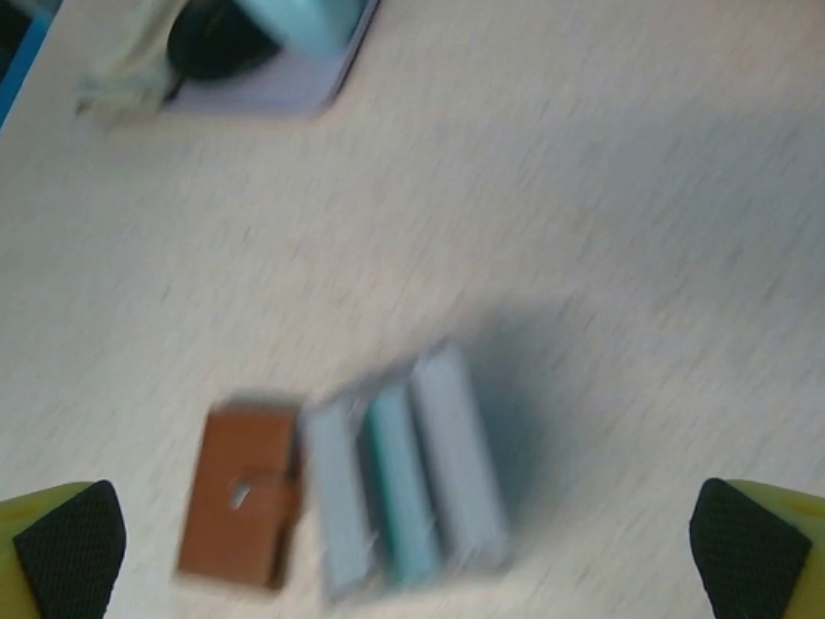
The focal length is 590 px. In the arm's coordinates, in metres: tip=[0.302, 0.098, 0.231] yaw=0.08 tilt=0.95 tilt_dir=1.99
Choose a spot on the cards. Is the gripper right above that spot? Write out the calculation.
Cards: at (398, 496)
Going straight down, the gripper lands at: (604, 534)
Offset right in the image ≈ -0.078 m
Offset up in the image ≈ 0.015 m
Image right, in the arm's axes = (cos(yaw), sin(yaw)) = (cos(0.08), sin(0.08)) = (0.997, 0.080)
Image up, in the arm's axes = (-sin(yaw), cos(yaw)) = (-0.080, 0.997)
Move = offset right × image right + offset up × image up = -0.078 × (0.997, 0.080) + 0.015 × (-0.080, 0.997) = (-0.079, 0.009) m
Target = tip + move = (0.302, 0.098) + (-0.079, 0.009) = (0.223, 0.107) m
Distance to move = √((-0.079)² + 0.009²) = 0.080 m
Lined up (within 0.02 m)? 0.080 ≥ 0.02, so no
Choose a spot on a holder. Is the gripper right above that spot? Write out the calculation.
Holder: at (238, 493)
Going straight down, the gripper lands at: (604, 534)
Offset right in the image ≈ -0.207 m
Offset up in the image ≈ 0.025 m
Image right, in the arm's axes = (cos(yaw), sin(yaw)) = (cos(0.08), sin(0.08)) = (0.997, 0.080)
Image up, in the arm's axes = (-sin(yaw), cos(yaw)) = (-0.080, 0.997)
Move = offset right × image right + offset up × image up = -0.207 × (0.997, 0.080) + 0.025 × (-0.080, 0.997) = (-0.208, 0.008) m
Target = tip + move = (0.302, 0.098) + (-0.208, 0.008) = (0.094, 0.106) m
Distance to move = √((-0.208)² + 0.008²) = 0.208 m
Lined up (within 0.02 m)? 0.208 ≥ 0.02, so no
